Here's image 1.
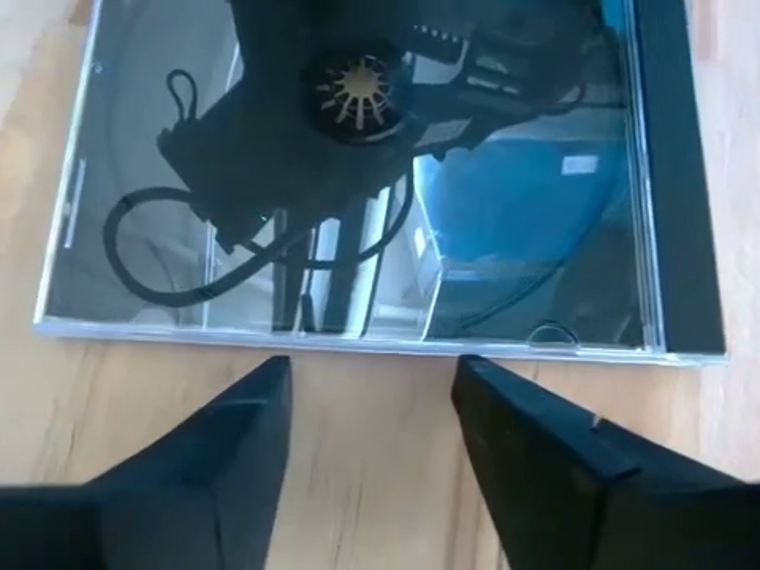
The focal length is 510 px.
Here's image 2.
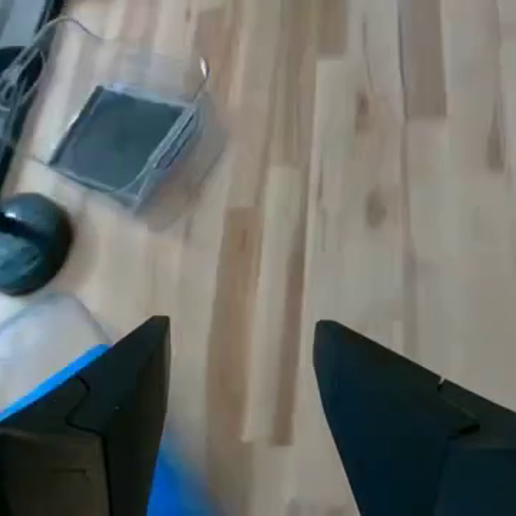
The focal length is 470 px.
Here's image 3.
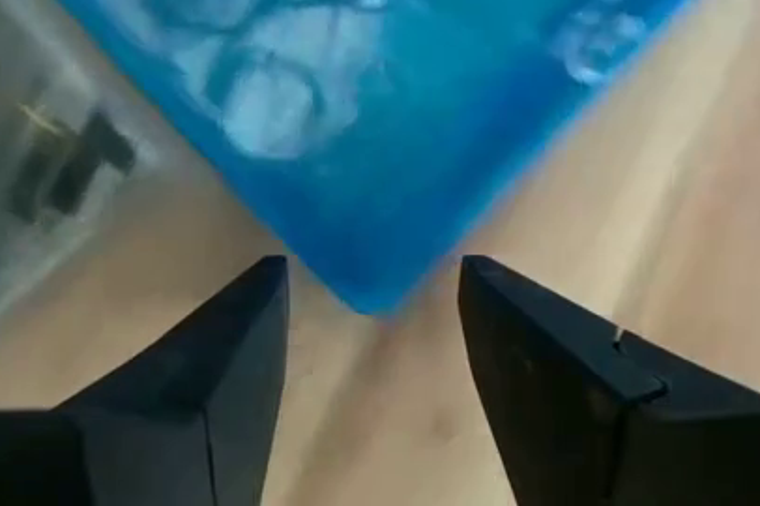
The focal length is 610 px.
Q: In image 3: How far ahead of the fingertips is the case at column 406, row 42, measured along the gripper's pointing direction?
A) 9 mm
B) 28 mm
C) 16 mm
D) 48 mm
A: B
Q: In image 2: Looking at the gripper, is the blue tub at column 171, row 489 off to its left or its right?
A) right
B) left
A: B
